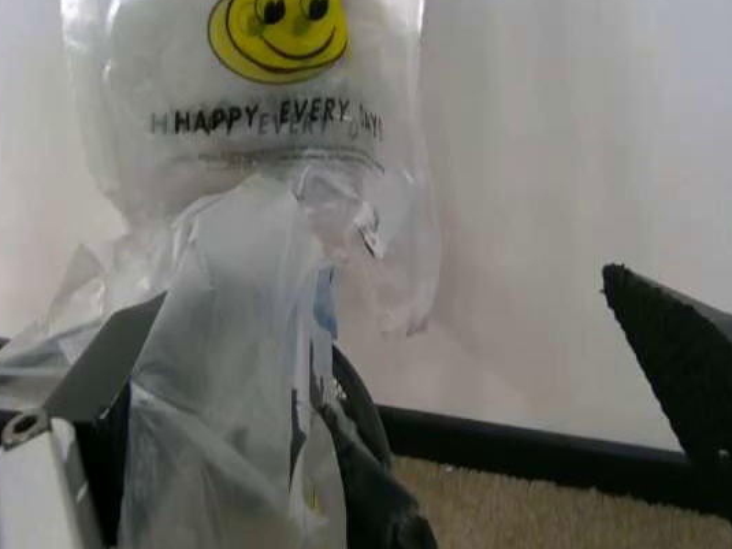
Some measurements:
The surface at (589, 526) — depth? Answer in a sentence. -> The surface at (589, 526) is at a depth of 17.3 inches.
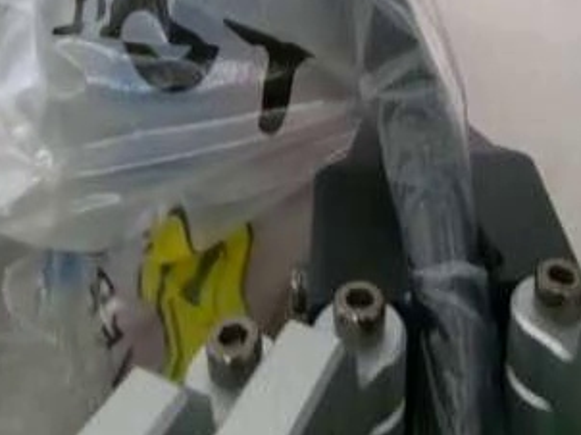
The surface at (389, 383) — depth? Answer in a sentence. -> The surface at (389, 383) is at a depth of 3.5 inches.
